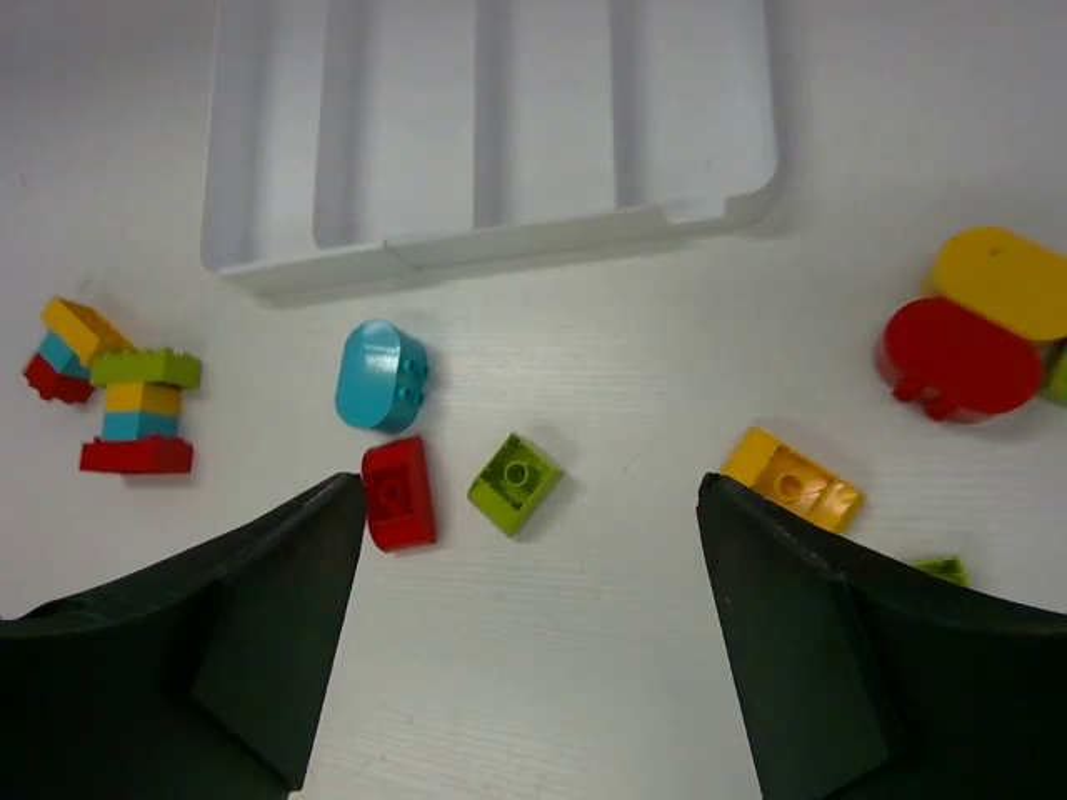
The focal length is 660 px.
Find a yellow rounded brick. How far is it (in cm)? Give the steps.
Pixel: (991, 270)
Edges: (990, 319), (1030, 240)
Apparent size = sqrt((1030 - 990)**2 + (319 - 240)**2) = 89 px
True size ~ 3.9 cm
Distance = focal length * true size / apparent size = 660 * 3.9 / 89 = 28.9 cm
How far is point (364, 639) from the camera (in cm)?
37.6
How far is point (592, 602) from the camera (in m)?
0.339
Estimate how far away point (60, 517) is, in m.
0.464
